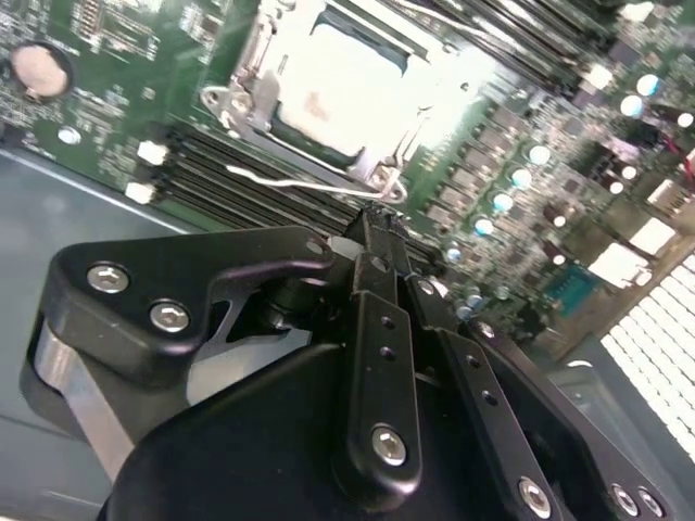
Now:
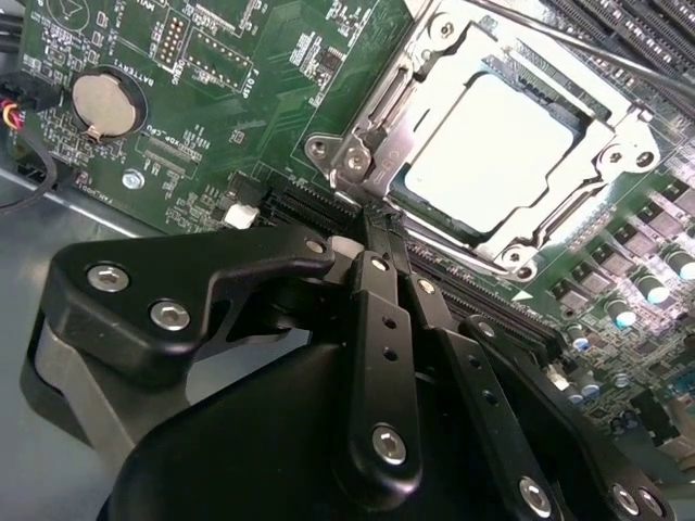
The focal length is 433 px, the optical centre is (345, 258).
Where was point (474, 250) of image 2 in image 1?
[347, 174]
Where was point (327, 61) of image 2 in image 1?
[208, 26]
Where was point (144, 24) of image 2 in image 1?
[67, 6]
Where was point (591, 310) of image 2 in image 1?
[460, 227]
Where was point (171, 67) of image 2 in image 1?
[90, 39]
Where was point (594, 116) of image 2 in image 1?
[414, 53]
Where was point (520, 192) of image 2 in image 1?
[373, 116]
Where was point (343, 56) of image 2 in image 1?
[220, 22]
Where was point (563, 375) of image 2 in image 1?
[441, 282]
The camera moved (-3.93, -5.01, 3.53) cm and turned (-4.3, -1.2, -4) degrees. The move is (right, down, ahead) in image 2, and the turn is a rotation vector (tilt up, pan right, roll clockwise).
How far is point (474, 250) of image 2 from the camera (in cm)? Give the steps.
In image 1: (347, 174)
Lens distortion: small
Without the rotation = (347, 174) rotated by (4.3, 1.2, 4) degrees = (363, 140)
Parallax in x = 363 − 474 = -111 px
Pixels from centre = 363 − 345 = 18 px
Depth = (focal length × move right − pixels from centre × move ahead) ÷ parallax = (433 × (-3.93) − 18 × 3.53) ÷ (-111) = (-1701.69 − 63.54) ÷ (-111) = -1765.23 ÷ (-111) = 15.9 cm
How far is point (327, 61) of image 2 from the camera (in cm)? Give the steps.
In image 1: (208, 26)
Lens distortion: small
Without the rotation = (208, 26) rotated by (4.3, 1.2, 4) degrees = (230, -25)
Parallax in x = 230 − 327 = -97 px
Pixels from centre = 230 − 345 = -115 px
Depth = (focal length × move right − pixels from centre × move ahead) ÷ parallax = (433 × (-3.93) − (-115) × 3.53) ÷ (-97) = (-1701.69 − (-405.95)) ÷ (-97) = -1295.74 ÷ (-97) = 13.4 cm
